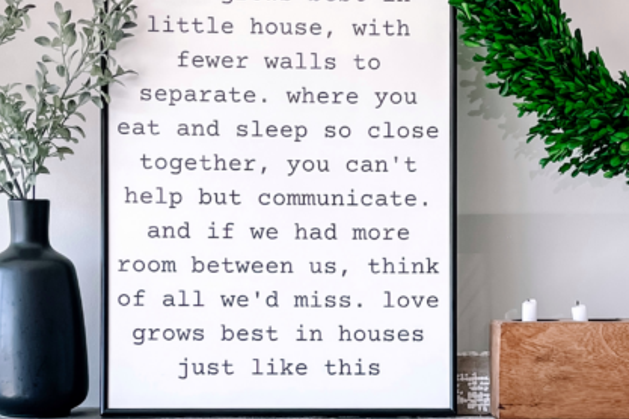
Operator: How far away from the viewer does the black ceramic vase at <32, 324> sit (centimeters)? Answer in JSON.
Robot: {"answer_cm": 154.4}
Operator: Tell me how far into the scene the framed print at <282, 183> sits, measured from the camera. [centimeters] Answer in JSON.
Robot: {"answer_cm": 160.7}
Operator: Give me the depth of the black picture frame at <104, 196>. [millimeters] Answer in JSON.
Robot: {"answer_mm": 1596}
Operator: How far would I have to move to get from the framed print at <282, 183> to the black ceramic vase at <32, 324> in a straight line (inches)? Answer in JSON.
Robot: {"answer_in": 14.5}
